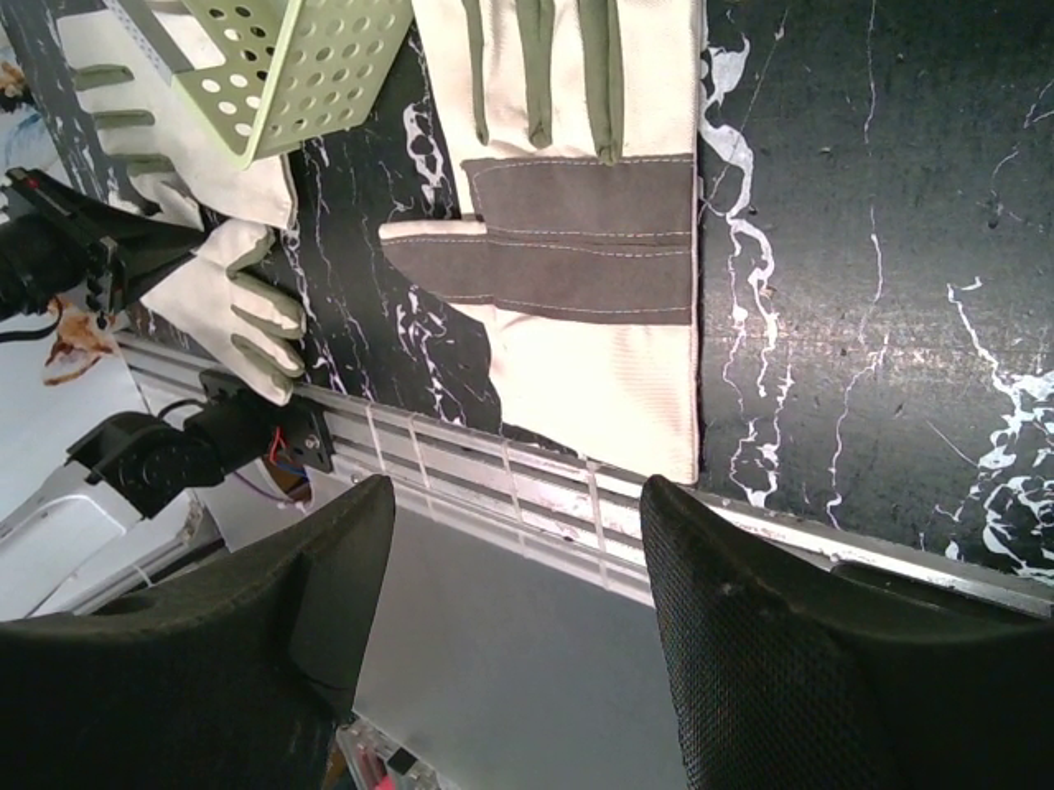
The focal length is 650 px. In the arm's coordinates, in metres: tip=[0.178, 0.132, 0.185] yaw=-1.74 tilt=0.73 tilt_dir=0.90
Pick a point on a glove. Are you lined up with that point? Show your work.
Glove: pixel (568, 114)
Where the gripper would land if lowered vertically: (782, 283)
Gap right in the image ≈ -0.100 m
Gap up in the image ≈ 0.058 m
Image right, in the arm's axes = (cos(yaw), sin(yaw)) = (cos(-1.74), sin(-1.74)) = (-0.168, -0.986)
Image up, in the arm's axes = (-sin(yaw), cos(yaw)) = (0.986, -0.168)
Move = gap right × image right + gap up × image up = -0.100 × (-0.168, -0.986) + 0.058 × (0.986, -0.168) = (0.074, 0.089) m
New position = tip + move = (0.178, 0.132) + (0.074, 0.089) = (0.252, 0.221) m
Length of the move = √(0.074² + 0.089²) = 0.116 m
Lined up (within 0.02 m)? 0.116 ≥ 0.02, so no
